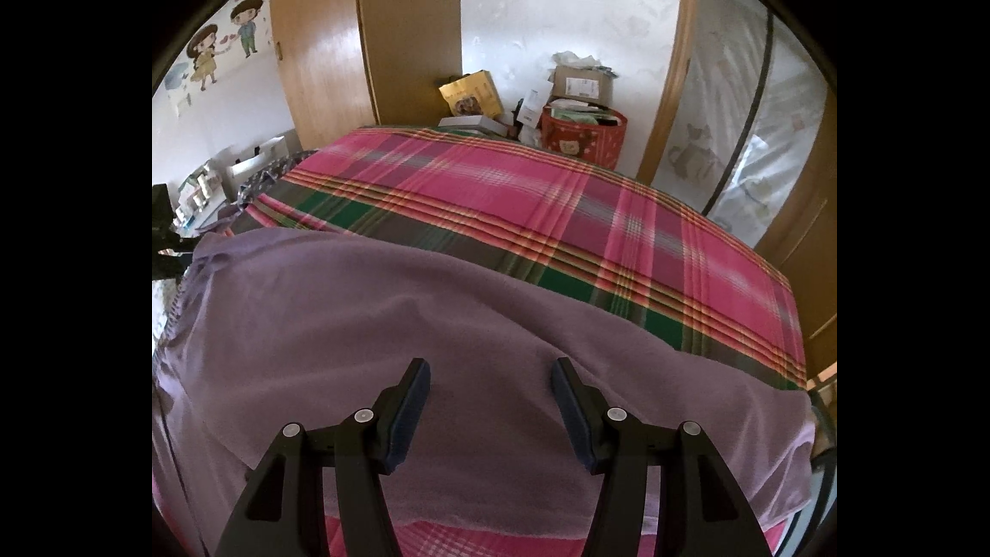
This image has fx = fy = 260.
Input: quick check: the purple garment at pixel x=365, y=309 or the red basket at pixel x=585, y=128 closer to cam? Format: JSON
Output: {"result": "purple garment"}
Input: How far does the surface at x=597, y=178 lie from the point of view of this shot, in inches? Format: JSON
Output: {"result_in": 9.9}
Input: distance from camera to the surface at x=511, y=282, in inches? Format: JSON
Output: {"result_in": 6.3}
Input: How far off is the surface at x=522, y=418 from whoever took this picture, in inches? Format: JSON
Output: {"result_in": 4.5}
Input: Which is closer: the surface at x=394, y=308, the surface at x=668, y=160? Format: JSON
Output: {"result": "surface at x=394, y=308"}
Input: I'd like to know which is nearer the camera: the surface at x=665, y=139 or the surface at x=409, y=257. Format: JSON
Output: {"result": "surface at x=409, y=257"}
